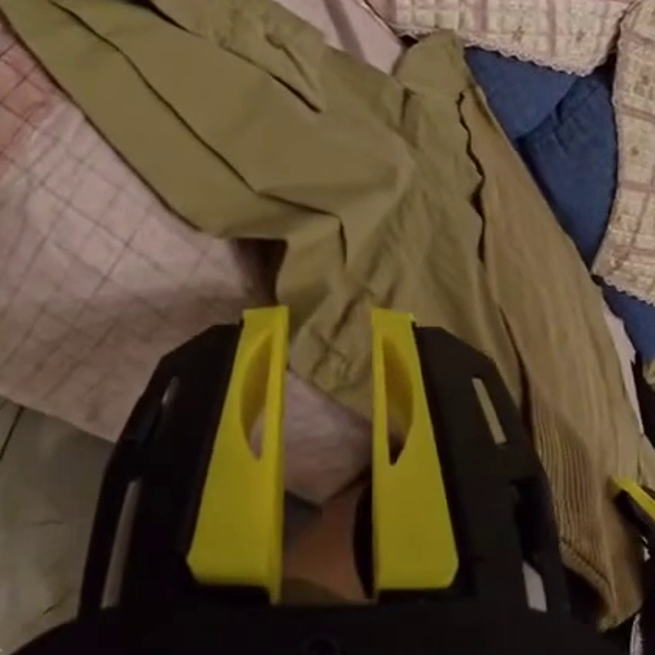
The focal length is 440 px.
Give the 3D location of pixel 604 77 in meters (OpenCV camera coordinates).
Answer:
(0.810, -0.722, 1.005)

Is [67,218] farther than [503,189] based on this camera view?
No

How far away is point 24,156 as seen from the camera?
0.235m

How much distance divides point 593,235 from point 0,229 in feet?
4.909

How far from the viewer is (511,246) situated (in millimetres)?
724

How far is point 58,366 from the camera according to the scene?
32.1cm

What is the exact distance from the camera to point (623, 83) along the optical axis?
985mm

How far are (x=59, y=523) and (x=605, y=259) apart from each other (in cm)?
171.5

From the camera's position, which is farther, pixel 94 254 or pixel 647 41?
pixel 647 41

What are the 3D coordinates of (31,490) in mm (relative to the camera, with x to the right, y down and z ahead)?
(-605, 339, 748)

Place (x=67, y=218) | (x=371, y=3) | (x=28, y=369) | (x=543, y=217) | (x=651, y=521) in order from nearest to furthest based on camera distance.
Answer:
1. (x=67, y=218)
2. (x=28, y=369)
3. (x=651, y=521)
4. (x=371, y=3)
5. (x=543, y=217)

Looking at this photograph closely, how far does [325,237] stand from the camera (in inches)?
12.79

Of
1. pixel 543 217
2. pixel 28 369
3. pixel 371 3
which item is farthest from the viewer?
pixel 543 217

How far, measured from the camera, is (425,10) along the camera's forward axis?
2.641 ft

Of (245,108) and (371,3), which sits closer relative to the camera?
(245,108)

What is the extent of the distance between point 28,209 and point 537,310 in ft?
2.343

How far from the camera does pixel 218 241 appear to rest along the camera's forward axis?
0.310 m

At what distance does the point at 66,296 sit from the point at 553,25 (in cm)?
118.3

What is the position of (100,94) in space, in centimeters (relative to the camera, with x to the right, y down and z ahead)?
(-15.8, -16.1, 25.5)

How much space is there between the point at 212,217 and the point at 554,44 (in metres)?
1.084

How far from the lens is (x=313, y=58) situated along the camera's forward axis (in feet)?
1.472

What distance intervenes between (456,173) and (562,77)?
0.724 metres

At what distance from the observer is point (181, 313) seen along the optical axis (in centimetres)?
31.6
